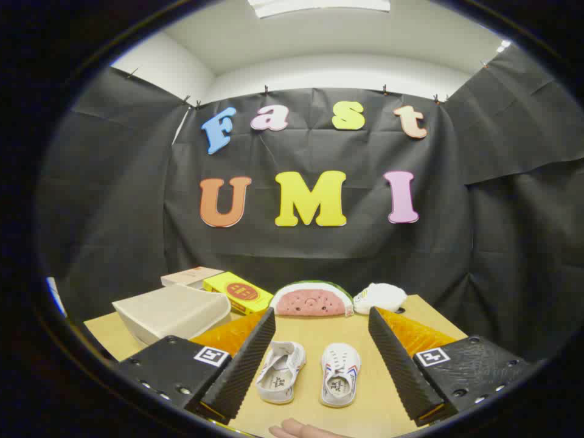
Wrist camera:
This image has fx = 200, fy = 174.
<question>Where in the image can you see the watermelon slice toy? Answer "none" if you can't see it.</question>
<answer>x=312, y=299</answer>
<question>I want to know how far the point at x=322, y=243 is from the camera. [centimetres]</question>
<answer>about 94.8 cm</answer>
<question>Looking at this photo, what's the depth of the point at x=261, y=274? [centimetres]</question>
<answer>about 98.6 cm</answer>
